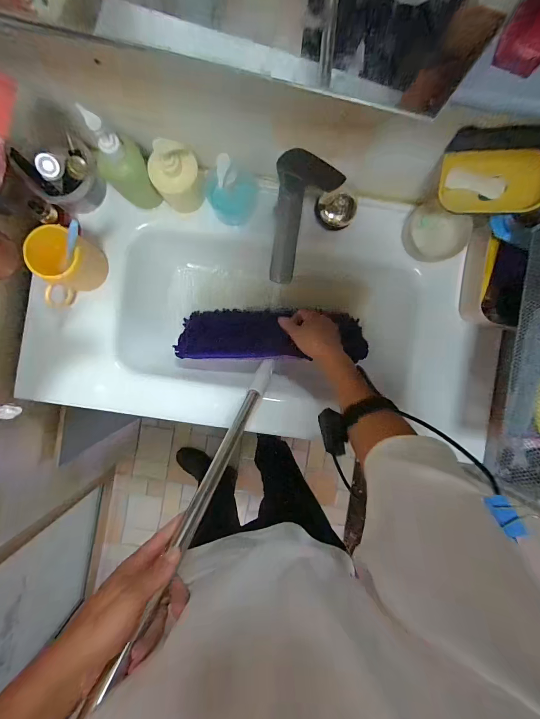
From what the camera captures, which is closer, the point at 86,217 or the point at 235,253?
the point at 86,217

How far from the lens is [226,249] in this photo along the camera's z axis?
697 millimetres

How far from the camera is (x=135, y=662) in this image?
27.7 centimetres

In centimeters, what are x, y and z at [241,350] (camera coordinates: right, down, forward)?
(-5.9, -1.9, 64.2)

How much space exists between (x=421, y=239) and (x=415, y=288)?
0.09m

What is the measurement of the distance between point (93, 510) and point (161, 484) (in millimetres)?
281

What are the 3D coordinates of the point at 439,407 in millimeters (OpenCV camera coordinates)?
(310, 88, 582)

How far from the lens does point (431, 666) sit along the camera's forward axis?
7.86 inches

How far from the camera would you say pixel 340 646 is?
22.2 cm

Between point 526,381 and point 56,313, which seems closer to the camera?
point 526,381

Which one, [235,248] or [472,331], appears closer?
[472,331]

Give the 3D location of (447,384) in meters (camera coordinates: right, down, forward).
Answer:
(0.324, 0.044, 0.582)

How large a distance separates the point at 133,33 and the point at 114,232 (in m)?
0.33

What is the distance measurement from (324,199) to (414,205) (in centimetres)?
16.3

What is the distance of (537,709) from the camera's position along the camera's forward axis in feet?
0.55

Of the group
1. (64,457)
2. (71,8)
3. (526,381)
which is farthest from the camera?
(64,457)

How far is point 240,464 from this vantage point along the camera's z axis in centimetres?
143.6

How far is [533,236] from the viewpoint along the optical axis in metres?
0.45

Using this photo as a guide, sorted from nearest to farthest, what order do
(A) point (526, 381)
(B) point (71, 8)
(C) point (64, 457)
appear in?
(A) point (526, 381), (B) point (71, 8), (C) point (64, 457)

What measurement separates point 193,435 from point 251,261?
99.6 centimetres

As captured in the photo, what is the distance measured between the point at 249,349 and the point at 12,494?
0.61m

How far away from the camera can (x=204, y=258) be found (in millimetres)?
693

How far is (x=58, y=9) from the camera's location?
49.0 cm
